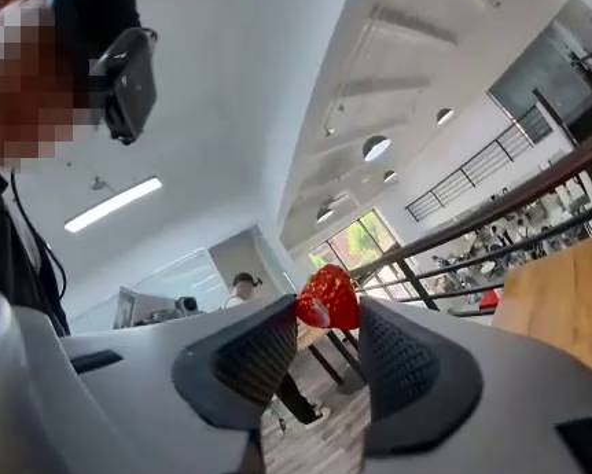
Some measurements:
- Can you tell how far the point at (276, 261) is from the camera? In metres, please. Tell me briefly.
- 3.27 metres.
- Which is more close to camera, the point at (444, 176) or the point at (403, 62)? Tell me briefly.
- Should be the point at (403, 62).
- Which is further into the scene, the point at (187, 230) or the point at (231, 81)? Tell me briefly.
- It would be the point at (187, 230).
- the camera and the point at (261, 195) more than 2.2 metres apart? Answer yes or no.
- Yes.
- What distance is there between the point at (276, 261) and the point at (187, 230)? In metres, please. Tell me briefly.
- 1.45 metres or so.
- What depth does the camera see the point at (205, 228) at? In metres, please. Tell me briefly.
- Around 3.13 metres.
